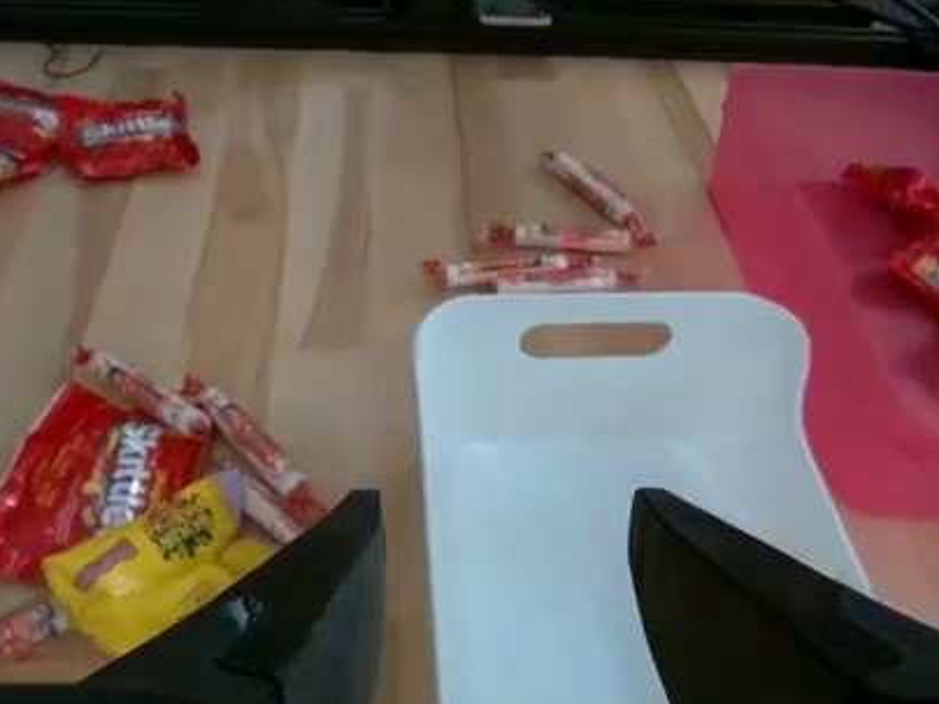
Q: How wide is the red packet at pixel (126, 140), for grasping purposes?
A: 72 mm.
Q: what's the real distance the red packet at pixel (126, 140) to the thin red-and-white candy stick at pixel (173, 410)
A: 207 mm.
